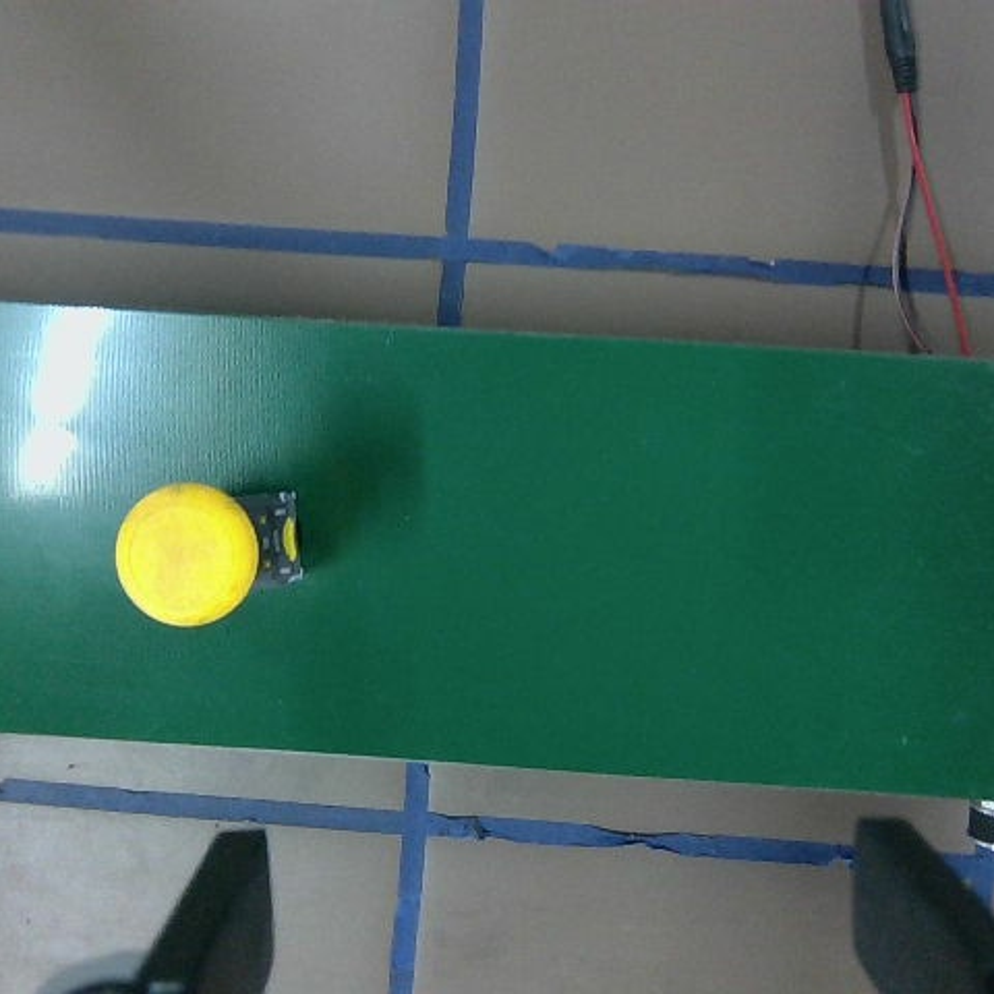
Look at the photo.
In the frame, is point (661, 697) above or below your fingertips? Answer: In the frame, point (661, 697) is above the fingertips.
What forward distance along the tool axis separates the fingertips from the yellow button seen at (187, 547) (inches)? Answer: I'd say 5.1 in.
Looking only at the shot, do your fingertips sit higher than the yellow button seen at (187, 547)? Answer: No.
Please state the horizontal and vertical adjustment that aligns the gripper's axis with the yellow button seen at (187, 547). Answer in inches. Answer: Move 4.0 in to the left and 1.3 in up.
